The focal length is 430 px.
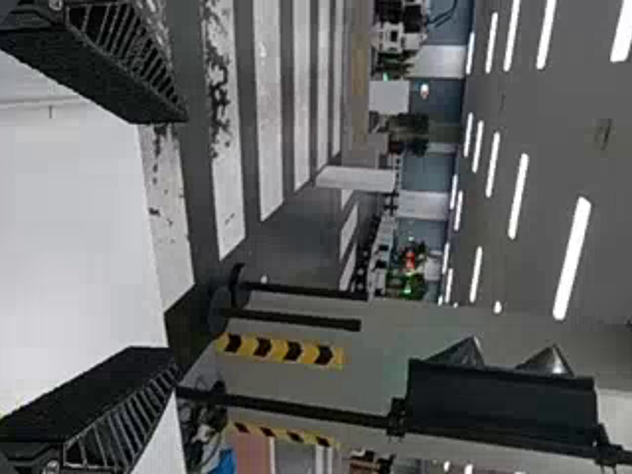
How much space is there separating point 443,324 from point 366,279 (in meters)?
6.628

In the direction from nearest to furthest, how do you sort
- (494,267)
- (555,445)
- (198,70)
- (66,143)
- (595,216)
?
(66,143), (555,445), (198,70), (595,216), (494,267)

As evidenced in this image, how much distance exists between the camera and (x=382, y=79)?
8.266 m

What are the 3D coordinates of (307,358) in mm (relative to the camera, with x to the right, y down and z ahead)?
(-49, 725, 2564)

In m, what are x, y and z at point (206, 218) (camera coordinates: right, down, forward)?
(-0.610, -0.106, 2.441)

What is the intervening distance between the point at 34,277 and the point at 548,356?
1.898m

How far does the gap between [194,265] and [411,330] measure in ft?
4.693

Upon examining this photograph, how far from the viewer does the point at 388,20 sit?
8.150 m

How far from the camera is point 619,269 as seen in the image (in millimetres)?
3015

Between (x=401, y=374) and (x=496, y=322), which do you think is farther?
(x=496, y=322)

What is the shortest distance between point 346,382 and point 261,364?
0.529m

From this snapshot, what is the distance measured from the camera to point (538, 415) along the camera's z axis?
1.579 meters

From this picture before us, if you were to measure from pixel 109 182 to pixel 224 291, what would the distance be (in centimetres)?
216.0

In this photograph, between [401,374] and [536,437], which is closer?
[536,437]

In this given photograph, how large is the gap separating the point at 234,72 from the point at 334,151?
3412mm

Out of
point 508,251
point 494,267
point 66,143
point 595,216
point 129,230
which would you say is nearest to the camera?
point 66,143

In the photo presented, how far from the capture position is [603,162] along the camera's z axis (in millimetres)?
3433

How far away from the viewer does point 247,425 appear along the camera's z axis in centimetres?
283.8

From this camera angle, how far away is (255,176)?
312.8 cm

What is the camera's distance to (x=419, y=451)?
101.15 inches

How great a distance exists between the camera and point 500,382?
1.634 m

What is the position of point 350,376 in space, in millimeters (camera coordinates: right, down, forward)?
(207, 823, 2522)

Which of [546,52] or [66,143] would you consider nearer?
[66,143]
